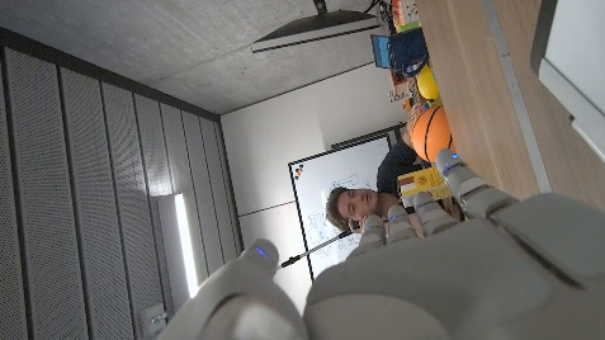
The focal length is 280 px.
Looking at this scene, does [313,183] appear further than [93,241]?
Yes

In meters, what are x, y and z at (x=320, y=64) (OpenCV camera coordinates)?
(0.152, -0.755, 2.176)

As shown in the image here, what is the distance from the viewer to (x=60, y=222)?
54.71 inches

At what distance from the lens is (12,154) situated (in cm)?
130.9

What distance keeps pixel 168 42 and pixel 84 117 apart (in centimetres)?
55.1

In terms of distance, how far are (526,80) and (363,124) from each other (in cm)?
213.7

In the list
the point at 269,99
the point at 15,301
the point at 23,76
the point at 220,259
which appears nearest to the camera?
the point at 15,301

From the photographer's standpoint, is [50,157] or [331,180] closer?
[50,157]

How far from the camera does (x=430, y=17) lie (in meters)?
0.42

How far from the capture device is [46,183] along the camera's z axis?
138.3 centimetres

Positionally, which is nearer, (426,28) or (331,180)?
(426,28)

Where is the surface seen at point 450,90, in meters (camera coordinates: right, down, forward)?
(0.229, -0.112, 0.405)

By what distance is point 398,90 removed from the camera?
1893 mm

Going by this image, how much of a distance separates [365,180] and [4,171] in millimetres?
1727

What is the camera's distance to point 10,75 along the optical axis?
1.38m

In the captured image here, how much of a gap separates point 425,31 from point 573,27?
1.296 feet

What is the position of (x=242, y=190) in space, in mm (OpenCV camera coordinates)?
(-500, 169, 2555)

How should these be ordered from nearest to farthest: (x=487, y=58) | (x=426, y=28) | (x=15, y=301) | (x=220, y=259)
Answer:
(x=487, y=58)
(x=426, y=28)
(x=15, y=301)
(x=220, y=259)

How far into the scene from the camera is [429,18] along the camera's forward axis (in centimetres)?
43.3

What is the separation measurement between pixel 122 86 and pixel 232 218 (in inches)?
45.72

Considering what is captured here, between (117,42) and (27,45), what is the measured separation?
1.099 ft

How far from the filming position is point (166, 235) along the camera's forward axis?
1.82 metres

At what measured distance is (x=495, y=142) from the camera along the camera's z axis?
28.6 centimetres
